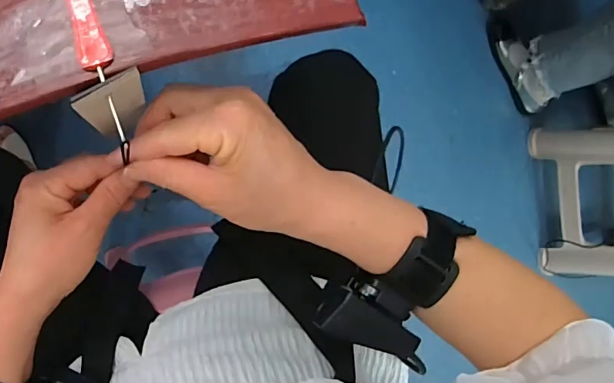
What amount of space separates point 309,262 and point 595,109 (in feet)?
4.082

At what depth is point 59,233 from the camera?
0.238 metres

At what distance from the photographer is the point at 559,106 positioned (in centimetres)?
118.6

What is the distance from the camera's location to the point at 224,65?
918 millimetres

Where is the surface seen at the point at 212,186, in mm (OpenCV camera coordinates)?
(-49, -3, 242)

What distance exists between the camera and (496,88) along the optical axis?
1.119m

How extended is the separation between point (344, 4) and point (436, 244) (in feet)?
0.449

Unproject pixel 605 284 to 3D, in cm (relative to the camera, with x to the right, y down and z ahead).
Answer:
(75.1, 18.6, 98.0)

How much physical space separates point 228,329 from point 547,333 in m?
0.230

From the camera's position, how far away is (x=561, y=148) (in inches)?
43.26

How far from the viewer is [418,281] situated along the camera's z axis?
10.39 inches

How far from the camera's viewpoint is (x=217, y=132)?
0.228m

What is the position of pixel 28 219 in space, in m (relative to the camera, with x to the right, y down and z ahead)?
(-0.156, 0.013, 0.235)

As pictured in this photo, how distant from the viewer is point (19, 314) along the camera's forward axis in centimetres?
22.0

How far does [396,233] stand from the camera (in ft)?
0.853
